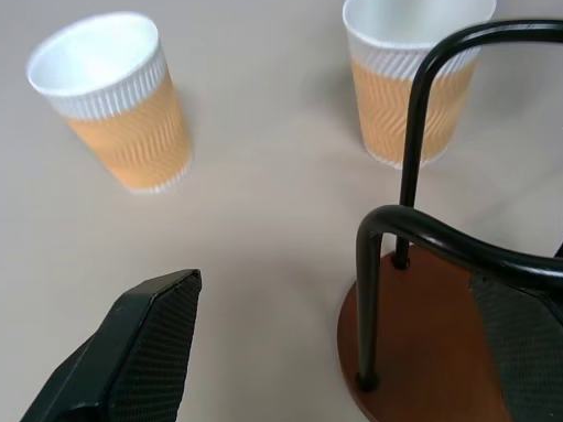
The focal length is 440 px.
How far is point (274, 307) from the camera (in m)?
0.222
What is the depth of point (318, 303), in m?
0.222
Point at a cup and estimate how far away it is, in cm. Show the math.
Location: (101, 72)
Endpoints: (81, 137), (165, 62)
Apparent span = sqrt((165 - 81)^2 + (137 - 62)^2) = 113 px
True span ≈ 6.4 cm
Depth = focal length * true span / apparent span = 440 * 6.4 / 113 = 24.9 cm
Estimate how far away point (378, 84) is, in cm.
22.6
